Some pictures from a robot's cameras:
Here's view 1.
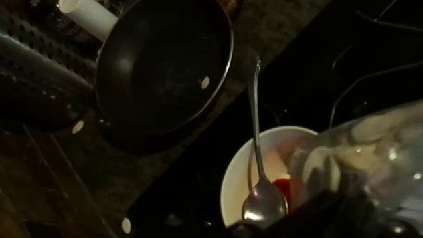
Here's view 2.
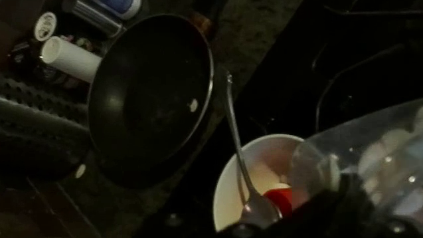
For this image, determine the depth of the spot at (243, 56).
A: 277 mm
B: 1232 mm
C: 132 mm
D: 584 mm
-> D
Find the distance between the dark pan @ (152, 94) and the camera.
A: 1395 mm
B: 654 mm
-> B
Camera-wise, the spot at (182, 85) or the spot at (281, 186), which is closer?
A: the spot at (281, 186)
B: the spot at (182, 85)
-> A
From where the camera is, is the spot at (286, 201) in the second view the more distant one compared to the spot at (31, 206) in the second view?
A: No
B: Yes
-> A
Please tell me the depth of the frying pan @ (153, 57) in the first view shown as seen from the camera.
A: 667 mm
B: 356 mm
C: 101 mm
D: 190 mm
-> A
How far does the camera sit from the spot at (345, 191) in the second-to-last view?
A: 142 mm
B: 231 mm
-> A
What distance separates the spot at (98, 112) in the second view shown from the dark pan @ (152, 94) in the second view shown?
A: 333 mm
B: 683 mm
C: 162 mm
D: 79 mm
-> D
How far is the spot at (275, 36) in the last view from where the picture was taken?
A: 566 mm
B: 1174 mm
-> A
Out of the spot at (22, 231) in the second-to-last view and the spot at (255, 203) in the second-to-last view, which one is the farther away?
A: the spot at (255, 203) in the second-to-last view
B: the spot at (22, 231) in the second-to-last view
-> B
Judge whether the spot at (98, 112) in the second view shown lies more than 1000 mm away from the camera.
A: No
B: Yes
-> A
